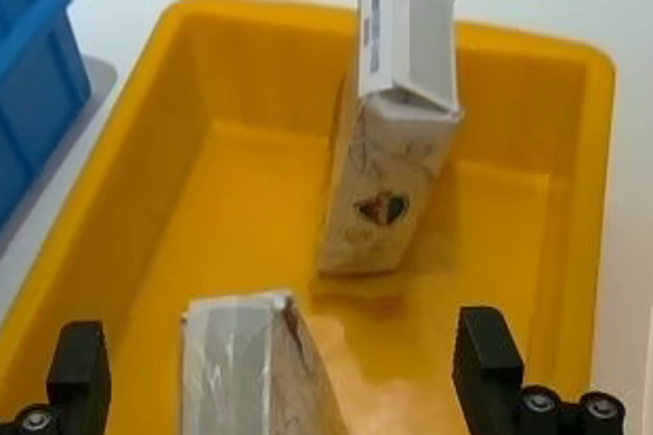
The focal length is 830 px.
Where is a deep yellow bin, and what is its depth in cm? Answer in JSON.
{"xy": [196, 198], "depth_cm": 37.2}
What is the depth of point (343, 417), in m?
0.30
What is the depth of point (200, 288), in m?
0.34
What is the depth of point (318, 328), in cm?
32.5
